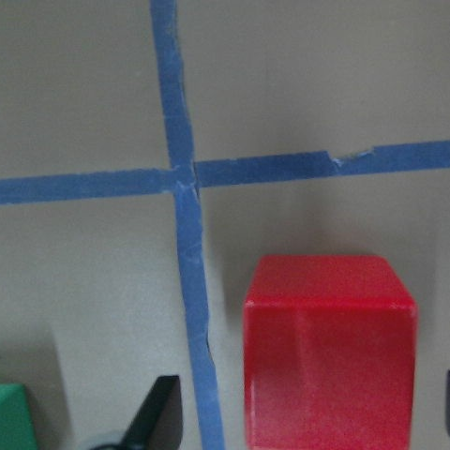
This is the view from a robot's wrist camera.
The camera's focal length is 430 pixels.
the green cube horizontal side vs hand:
left
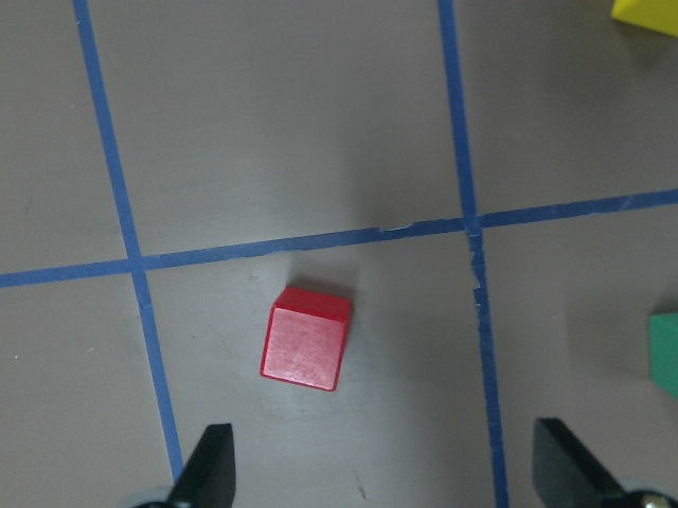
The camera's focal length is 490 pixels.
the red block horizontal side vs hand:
left
